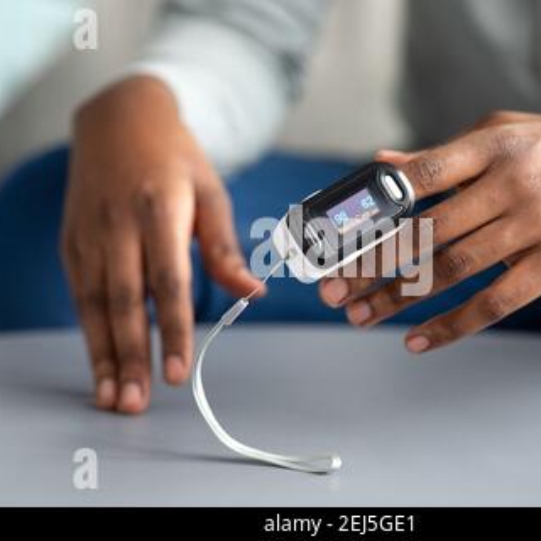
Along the camera's viewing axis, the oximeter display screen is 710 mm out.
The white lanyard cord sits 751 mm from the camera.
The real-world distance between the white lanyard cord @ (220, 431) and the oximeter display screen @ (354, 210) is approximately 116 mm.
